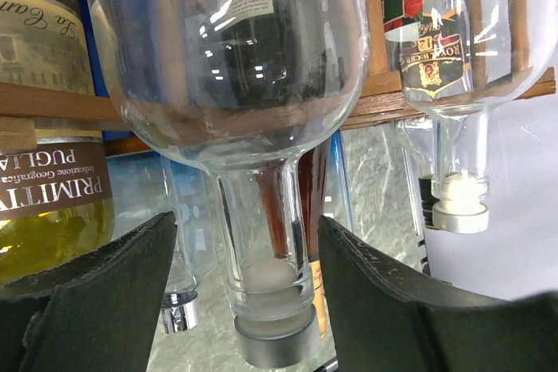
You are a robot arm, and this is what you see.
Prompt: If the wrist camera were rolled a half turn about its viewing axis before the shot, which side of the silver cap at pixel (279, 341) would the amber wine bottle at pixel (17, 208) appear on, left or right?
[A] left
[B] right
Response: B

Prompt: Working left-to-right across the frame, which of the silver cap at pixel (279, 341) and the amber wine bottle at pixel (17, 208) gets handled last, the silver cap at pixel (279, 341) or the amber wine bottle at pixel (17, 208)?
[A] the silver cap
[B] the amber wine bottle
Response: A

